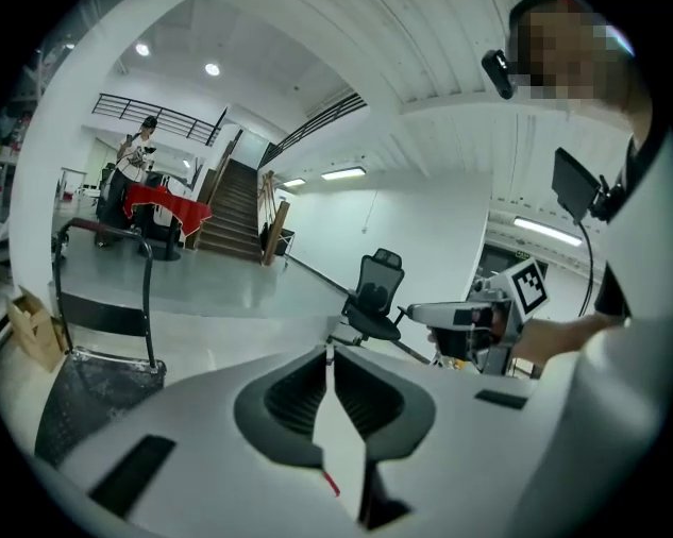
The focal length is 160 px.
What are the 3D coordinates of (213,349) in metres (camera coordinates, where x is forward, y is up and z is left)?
(0.943, -0.600, 0.916)

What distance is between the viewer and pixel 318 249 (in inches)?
149.77

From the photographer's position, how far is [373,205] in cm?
287.5

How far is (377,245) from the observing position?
8.799 ft

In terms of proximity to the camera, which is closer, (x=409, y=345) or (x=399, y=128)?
(x=399, y=128)

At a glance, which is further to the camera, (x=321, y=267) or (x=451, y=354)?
(x=321, y=267)

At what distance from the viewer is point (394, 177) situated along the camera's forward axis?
2630 mm

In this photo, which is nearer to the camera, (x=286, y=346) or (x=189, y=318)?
(x=189, y=318)

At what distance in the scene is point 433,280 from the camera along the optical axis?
77.76 inches

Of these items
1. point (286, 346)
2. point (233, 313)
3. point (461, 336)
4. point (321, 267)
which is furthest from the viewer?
point (321, 267)

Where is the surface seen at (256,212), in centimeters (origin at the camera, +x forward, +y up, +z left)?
(364.5, 143.0, 199.2)

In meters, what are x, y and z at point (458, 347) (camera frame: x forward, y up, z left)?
(0.182, -0.110, -0.173)

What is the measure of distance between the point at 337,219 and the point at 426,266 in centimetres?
217.7

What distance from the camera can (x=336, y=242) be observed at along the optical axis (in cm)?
341.6

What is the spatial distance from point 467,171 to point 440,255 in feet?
4.475

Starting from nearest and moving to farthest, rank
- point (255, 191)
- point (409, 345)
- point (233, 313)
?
point (233, 313) → point (409, 345) → point (255, 191)

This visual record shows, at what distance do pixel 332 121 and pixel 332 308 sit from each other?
3193 millimetres

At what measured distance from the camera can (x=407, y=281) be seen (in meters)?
2.226

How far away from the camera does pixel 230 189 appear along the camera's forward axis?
3453mm

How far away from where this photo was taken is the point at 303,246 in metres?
4.233

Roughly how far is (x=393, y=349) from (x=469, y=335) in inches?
86.40

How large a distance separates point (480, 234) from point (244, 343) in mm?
2832

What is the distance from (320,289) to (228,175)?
4363 mm
